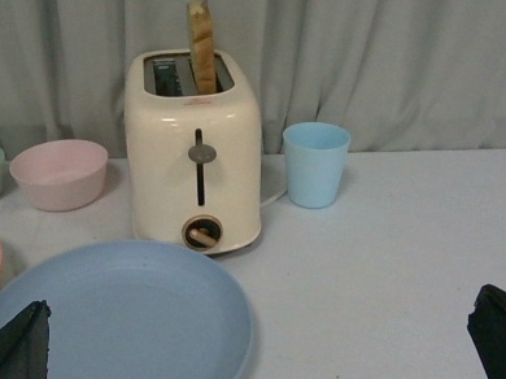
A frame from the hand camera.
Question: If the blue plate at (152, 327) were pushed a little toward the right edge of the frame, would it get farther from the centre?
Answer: No.

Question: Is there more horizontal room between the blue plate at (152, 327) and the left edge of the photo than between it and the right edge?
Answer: No.

